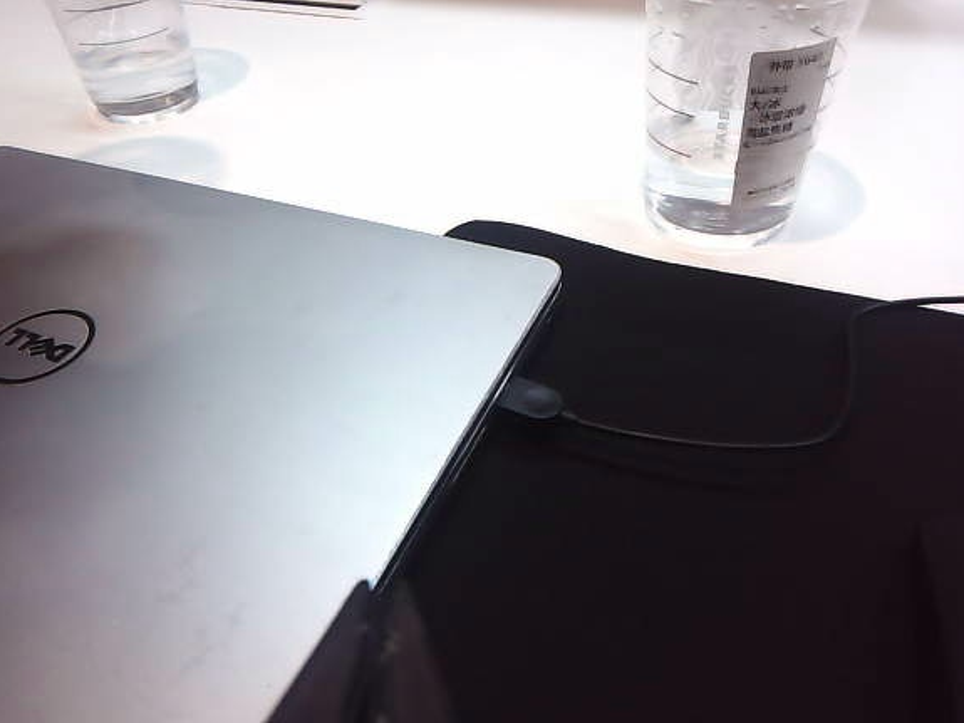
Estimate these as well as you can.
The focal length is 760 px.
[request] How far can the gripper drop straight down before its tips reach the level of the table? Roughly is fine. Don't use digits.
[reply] eleven centimetres
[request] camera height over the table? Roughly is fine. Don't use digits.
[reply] twenty centimetres
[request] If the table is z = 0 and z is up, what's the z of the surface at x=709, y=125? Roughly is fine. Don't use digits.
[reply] six centimetres
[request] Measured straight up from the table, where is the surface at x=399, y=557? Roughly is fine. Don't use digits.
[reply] two centimetres
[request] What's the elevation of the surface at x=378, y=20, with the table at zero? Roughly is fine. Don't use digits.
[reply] zero centimetres
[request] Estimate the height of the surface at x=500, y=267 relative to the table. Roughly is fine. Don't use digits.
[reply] three centimetres
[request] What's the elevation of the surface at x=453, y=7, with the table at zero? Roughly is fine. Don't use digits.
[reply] zero centimetres
